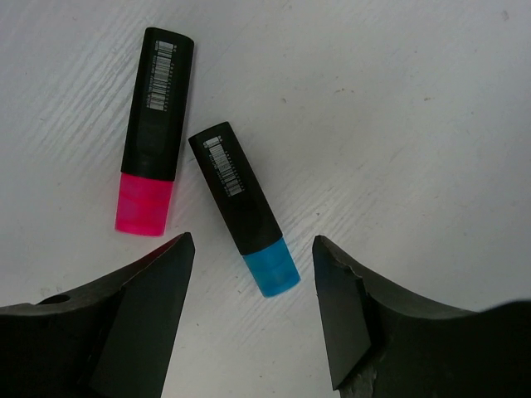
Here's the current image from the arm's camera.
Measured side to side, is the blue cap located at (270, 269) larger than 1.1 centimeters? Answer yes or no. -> Yes.
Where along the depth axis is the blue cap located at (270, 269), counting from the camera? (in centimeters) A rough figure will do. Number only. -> 19
